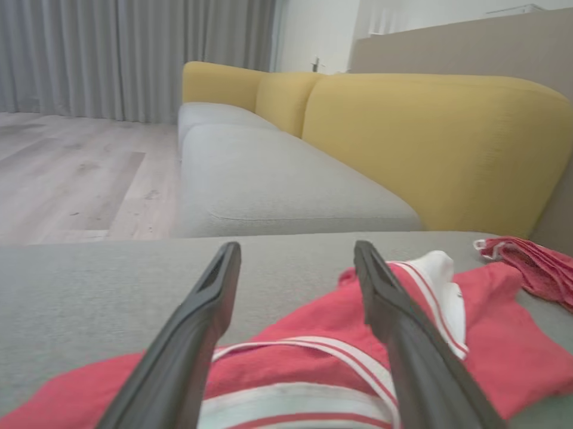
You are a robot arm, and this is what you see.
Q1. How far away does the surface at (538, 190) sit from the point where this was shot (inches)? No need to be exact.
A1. 27 in

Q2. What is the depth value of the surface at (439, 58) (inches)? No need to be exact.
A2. 45 in

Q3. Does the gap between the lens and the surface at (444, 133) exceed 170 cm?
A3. No

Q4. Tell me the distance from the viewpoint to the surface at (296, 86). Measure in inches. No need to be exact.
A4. 66 in

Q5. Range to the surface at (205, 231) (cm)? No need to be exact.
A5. 56 cm

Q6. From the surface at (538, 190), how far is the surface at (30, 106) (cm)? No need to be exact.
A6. 406 cm

